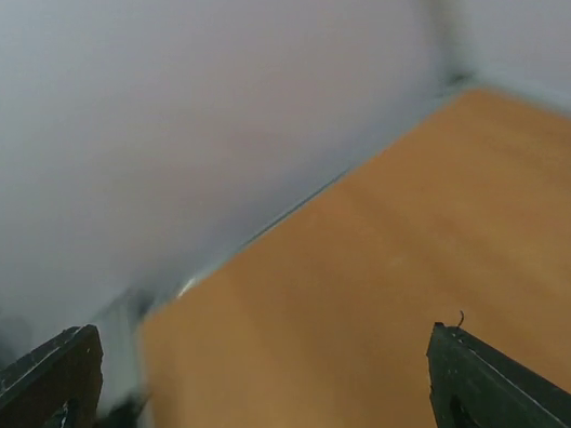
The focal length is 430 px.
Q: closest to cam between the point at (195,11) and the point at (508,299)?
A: point at (508,299)
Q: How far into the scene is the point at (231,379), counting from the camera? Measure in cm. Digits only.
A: 55.5
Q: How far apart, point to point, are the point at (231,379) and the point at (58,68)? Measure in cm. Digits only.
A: 46.7
